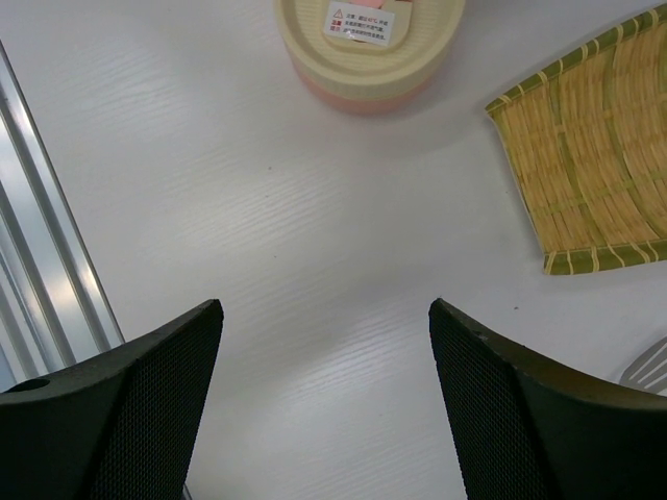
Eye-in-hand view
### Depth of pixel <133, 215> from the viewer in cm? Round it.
about 31 cm

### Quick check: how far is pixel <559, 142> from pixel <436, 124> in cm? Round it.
about 9 cm

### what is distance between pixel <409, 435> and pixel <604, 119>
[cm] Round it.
about 28 cm

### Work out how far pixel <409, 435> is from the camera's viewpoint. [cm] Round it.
about 31 cm

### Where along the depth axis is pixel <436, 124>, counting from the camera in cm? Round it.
about 31 cm

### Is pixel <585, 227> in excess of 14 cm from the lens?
yes

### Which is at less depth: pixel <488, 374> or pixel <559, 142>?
pixel <488, 374>

